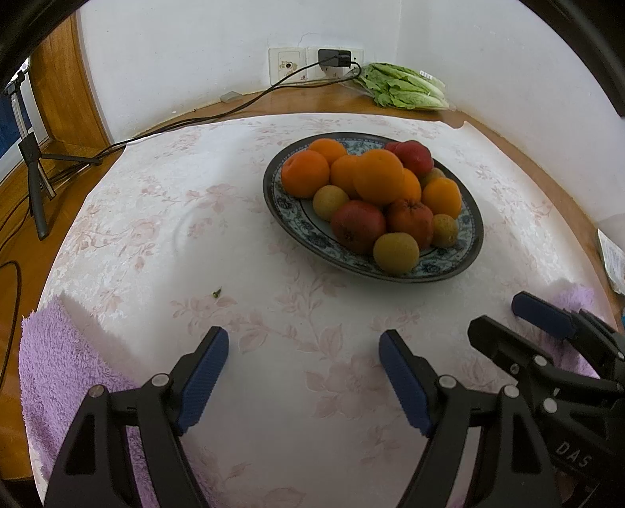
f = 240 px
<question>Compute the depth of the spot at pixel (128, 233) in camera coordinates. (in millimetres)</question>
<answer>~158 mm</answer>
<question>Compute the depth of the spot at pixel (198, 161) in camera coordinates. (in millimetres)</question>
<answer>~221 mm</answer>
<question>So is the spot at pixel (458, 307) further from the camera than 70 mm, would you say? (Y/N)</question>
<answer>Y</answer>
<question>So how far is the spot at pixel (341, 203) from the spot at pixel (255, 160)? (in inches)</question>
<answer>~4.5 in</answer>
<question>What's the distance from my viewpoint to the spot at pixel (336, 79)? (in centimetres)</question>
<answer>~47.9 cm</answer>
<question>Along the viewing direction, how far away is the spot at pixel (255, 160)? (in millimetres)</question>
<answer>~218 mm</answer>
